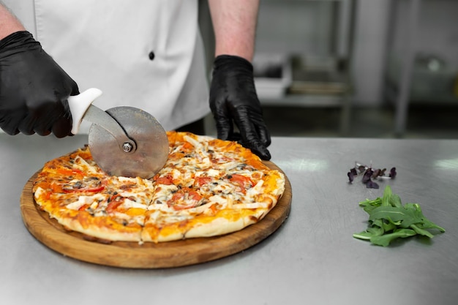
Prompt: What's the depth to the wooden cutting board at (148, 249)? Answer in a sentence.
Response: In this image, the depth of the wooden cutting board at (148, 249) is roughly 858 millimetres.

Prompt: Is the pizza cutter at (121, 137) more than 500 millimetres from where the picture was taken?
Response: yes

Prompt: So how far away from us is the green leafy herb pile at (393, 219) in this picture? Answer in a sentence.
Response: The z-distance from the camera to the green leafy herb pile at (393, 219) is 927 millimetres.

Prompt: Report the depth value at the black latex glove at (238, 104). Answer in a sentence.
Response: The estimated depth of the black latex glove at (238, 104) from the camera is 1187 millimetres.

Prompt: which is nearer, the pizza at (164, 197) or the point at (74, 18)
Answer in a sentence.
Response: Comparing the pizza at (164, 197) with the point at (74, 18), the nearer to the camera is the pizza at (164, 197).

